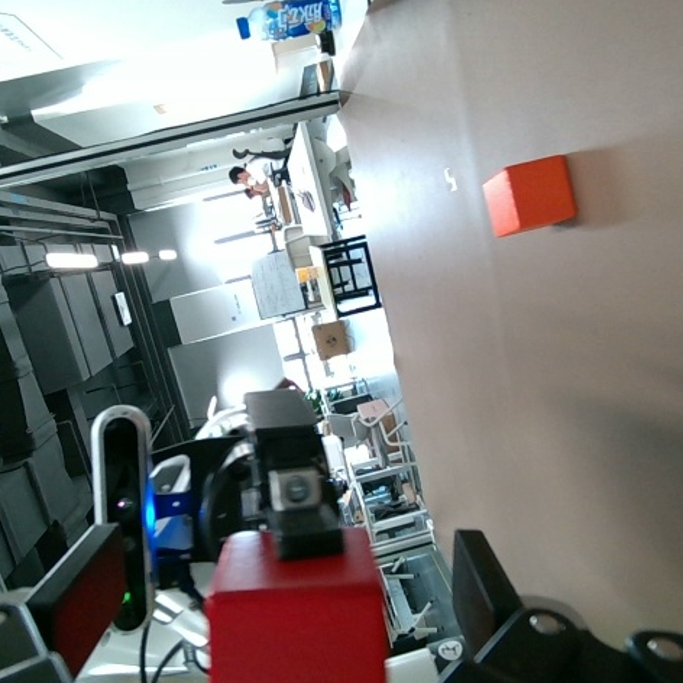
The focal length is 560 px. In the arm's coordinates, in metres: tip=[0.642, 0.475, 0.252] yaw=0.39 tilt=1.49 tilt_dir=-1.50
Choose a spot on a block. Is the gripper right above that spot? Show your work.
Block: at (294, 618)
Going straight down, the gripper lands at: (293, 541)
Offset right in the picture ~ 0.018 m
Offset up in the picture ~ 0.010 m (as if seen from straight overhead; perspective puts the point's pixel below the landing spot)
Picture right, in the arm's axes = (cos(yaw), sin(yaw)) = (cos(0.39), sin(0.39)) = (0.925, 0.380)
Picture up, in the arm's axes = (-sin(yaw), cos(yaw)) = (-0.380, 0.925)
Move = offset right * picture right + offset up * picture up = 0.018 * (0.925, 0.380) + 0.010 * (-0.380, 0.925) = (0.013, 0.016) m
New position = tip + move = (0.642, 0.475) + (0.013, 0.016) = (0.655, 0.491) m
Distance to move = sqrt(0.013**2 + 0.016**2) = 0.021 m
Lined up (within 0.02 m)? 0.021 >= 0.02, so no
